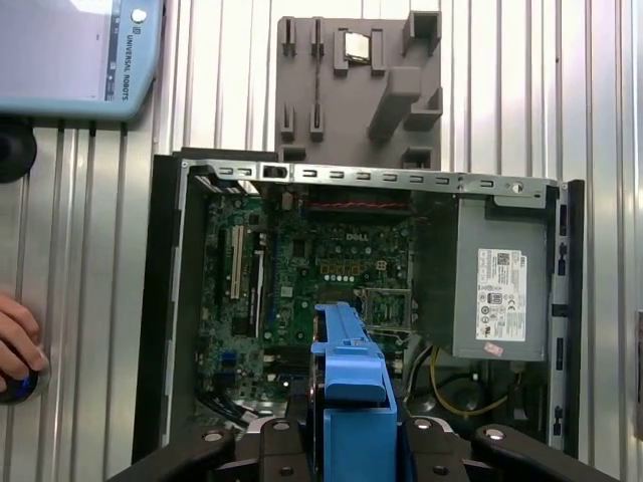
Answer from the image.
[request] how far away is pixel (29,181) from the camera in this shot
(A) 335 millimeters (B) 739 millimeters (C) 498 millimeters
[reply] C
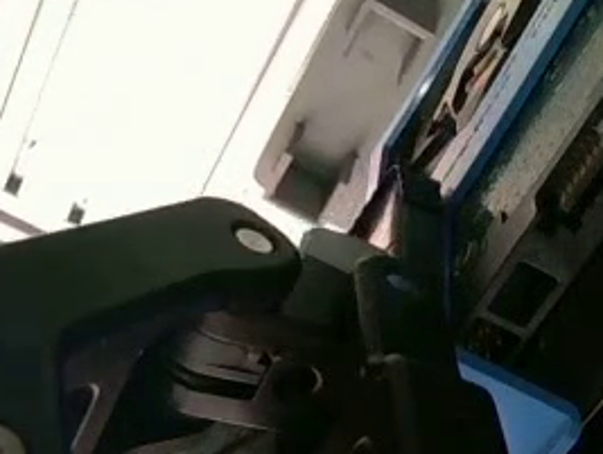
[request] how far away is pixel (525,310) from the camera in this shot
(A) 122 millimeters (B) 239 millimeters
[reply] A
